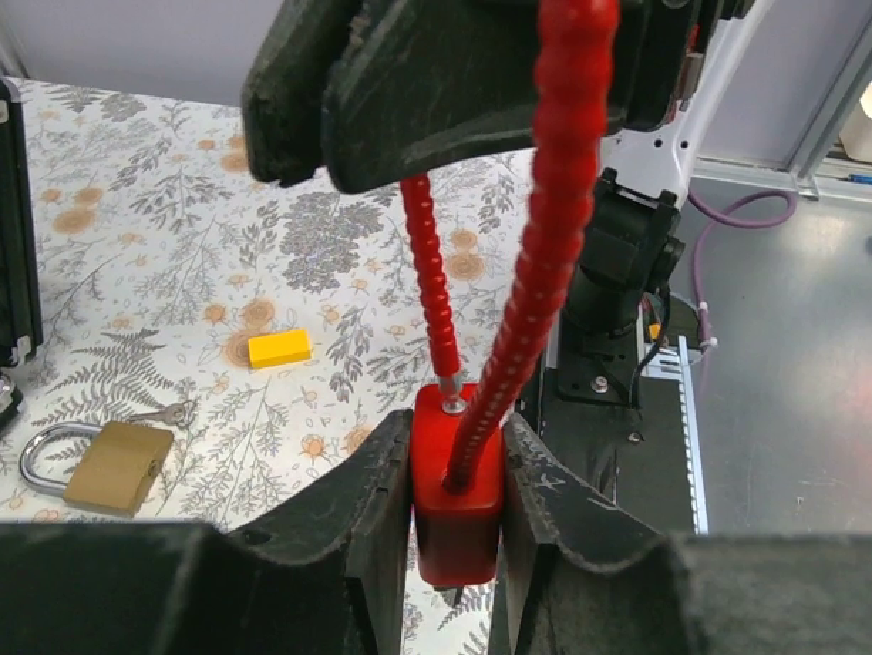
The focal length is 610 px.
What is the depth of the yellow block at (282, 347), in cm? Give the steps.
Real size ≈ 5.1 cm
Endpoints: (250, 353), (310, 343)
Size in pixels = sqrt((310 - 250)^2 + (353 - 343)^2) = 61 px
Depth = focal length * real size / size in pixels = 610 * 5.1 / 61 = 51.0 cm
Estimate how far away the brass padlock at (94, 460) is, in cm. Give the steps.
Real size ≈ 6.2 cm
Endpoints: (86, 508), (101, 425)
Size in pixels = sqrt((101 - 86)^2 + (508 - 425)^2) = 84 px
Depth = focal length * real size / size in pixels = 610 * 6.2 / 84 = 45.0 cm
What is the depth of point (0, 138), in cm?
39.9
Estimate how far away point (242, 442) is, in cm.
47.6
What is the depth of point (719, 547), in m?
0.034
